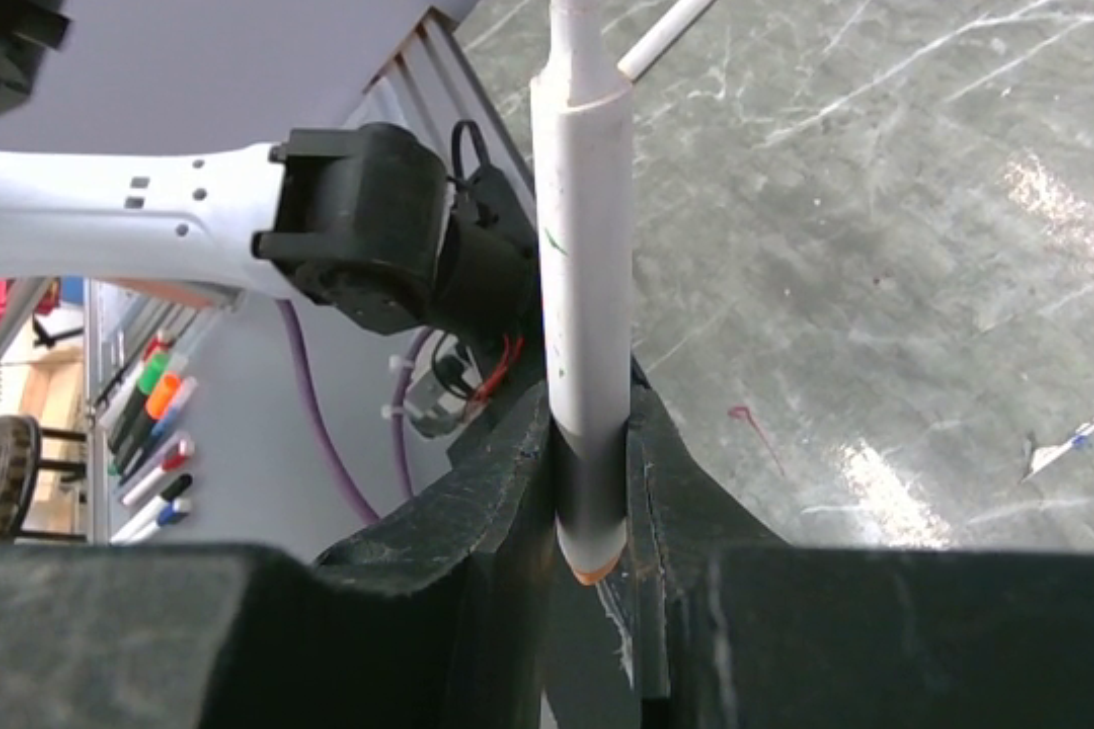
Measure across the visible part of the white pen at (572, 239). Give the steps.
True size ≈ 1.2 cm
Edge pixels: (539, 239), (630, 240)
Size in the image = √((630 − 539)² + (240 − 239)²) = 91 px
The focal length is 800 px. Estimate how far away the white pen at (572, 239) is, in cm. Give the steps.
Distance = focal length × true size / size in the image = 800 × 1.2 / 91 = 10.5 cm
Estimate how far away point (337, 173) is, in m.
0.361
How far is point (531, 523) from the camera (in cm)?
9.8
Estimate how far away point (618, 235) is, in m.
0.106
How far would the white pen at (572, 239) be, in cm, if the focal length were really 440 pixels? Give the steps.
Distance = focal length × true size / size in the image = 440 × 1.2 / 91 = 5.8 cm
